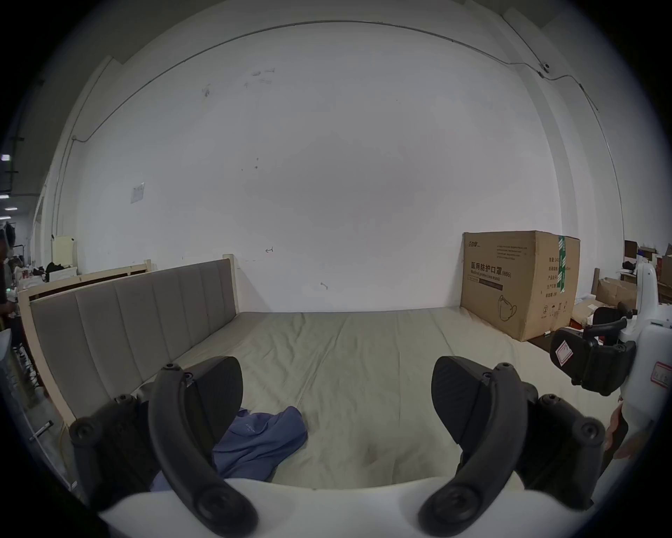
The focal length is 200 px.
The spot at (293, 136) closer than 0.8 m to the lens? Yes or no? No
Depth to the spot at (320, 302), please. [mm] 1215 mm or so.
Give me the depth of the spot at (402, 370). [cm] 58.8 cm or so.
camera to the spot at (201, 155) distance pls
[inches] About 42.8 in.
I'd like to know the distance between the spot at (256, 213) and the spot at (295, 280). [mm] Around 487 mm.
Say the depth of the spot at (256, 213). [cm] Looks like 114.7 cm.
